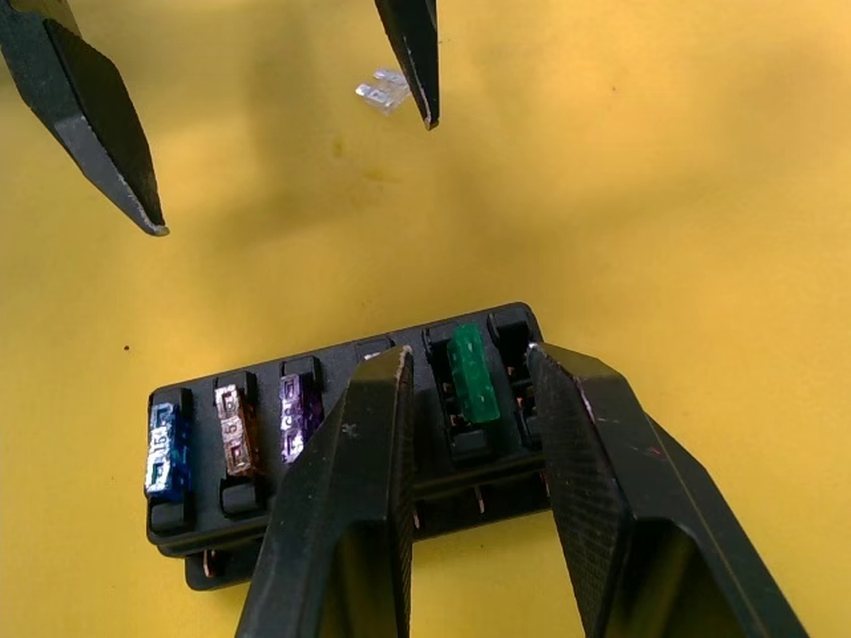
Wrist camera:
How long is it, the green fuse? Use a full sentence.
Answer:
The real-world length of the green fuse comes to approximately 2.2 cm.
